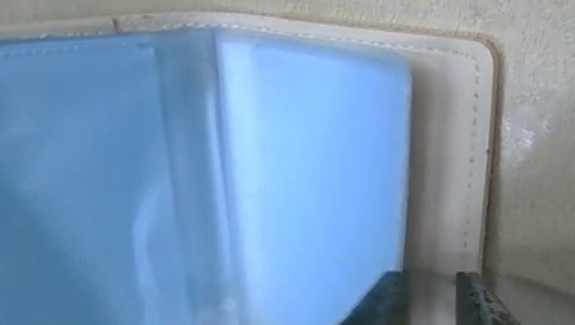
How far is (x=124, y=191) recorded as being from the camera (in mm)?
177

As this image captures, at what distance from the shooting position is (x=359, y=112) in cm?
15.6

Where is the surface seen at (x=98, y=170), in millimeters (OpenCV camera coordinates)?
(-44, 2, 172)

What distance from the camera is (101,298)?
183mm

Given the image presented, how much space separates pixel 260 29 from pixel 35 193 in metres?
0.064

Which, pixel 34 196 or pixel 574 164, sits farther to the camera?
pixel 34 196

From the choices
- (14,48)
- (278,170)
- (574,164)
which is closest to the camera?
(574,164)

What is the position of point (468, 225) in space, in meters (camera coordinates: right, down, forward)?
(0.042, 0.015, 0.151)

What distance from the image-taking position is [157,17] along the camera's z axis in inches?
7.60

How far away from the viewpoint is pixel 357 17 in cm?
15.3

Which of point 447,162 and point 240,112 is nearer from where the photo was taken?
point 447,162

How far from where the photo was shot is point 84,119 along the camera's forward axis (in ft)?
0.545

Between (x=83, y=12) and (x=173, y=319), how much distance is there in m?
0.093

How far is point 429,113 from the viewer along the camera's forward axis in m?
0.149

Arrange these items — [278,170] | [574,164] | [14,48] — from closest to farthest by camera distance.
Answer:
1. [574,164]
2. [14,48]
3. [278,170]

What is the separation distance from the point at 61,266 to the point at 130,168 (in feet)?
0.093

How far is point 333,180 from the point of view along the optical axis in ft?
0.546

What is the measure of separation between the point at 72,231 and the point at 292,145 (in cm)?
5.6

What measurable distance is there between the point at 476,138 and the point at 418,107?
16mm

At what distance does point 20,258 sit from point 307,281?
0.223 feet

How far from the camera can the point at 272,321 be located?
19.7 centimetres

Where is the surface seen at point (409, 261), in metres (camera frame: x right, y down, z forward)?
(0.030, 0.025, 0.163)
